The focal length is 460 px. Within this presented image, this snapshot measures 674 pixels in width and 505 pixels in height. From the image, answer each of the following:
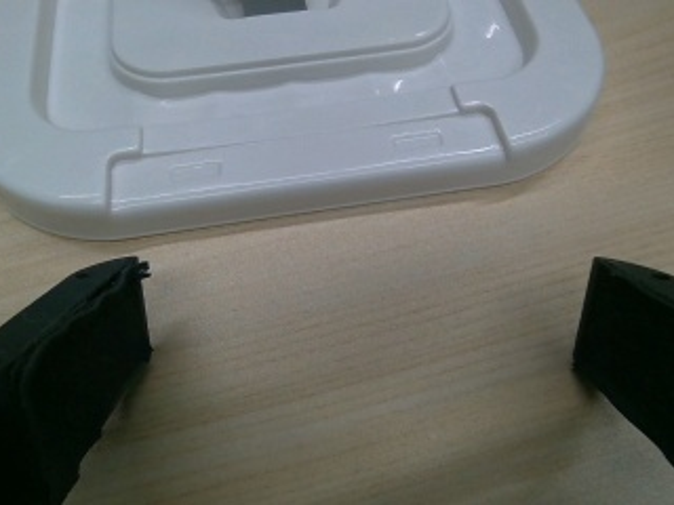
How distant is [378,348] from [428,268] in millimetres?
23

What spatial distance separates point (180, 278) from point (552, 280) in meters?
0.09

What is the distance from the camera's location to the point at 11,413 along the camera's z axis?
0.06m

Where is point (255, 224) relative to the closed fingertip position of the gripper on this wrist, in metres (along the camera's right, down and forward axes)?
(-0.026, -0.015, 0.001)

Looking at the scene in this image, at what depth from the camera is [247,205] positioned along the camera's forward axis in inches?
4.31

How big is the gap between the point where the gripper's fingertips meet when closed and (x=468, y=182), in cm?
3.8

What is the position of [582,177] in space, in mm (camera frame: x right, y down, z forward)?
(65, -20, 123)

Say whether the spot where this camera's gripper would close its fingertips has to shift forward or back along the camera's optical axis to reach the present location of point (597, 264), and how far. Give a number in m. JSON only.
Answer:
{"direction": "back", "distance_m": 0.032}

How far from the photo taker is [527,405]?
0.10 metres

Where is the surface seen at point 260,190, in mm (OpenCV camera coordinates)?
(-18, -15, 108)

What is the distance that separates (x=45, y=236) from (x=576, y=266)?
5.18 inches

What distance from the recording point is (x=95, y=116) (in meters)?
0.12

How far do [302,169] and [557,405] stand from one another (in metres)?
0.08

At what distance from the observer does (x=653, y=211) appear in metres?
0.12

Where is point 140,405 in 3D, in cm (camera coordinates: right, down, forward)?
(-4.2, 3.3, 9.5)

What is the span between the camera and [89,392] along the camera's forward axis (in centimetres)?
6.9

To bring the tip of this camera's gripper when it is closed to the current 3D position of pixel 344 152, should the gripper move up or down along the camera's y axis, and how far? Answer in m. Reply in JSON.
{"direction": "up", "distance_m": 0.032}

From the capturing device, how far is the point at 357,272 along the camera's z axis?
0.360 ft

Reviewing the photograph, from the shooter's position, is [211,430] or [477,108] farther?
[477,108]

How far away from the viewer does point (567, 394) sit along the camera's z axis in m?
0.10

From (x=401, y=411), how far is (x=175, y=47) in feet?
0.36

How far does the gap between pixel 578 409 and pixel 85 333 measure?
0.314ft

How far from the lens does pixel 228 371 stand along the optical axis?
9.9 centimetres

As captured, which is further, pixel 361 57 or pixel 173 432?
pixel 361 57

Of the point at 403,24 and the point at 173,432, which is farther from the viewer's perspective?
the point at 403,24
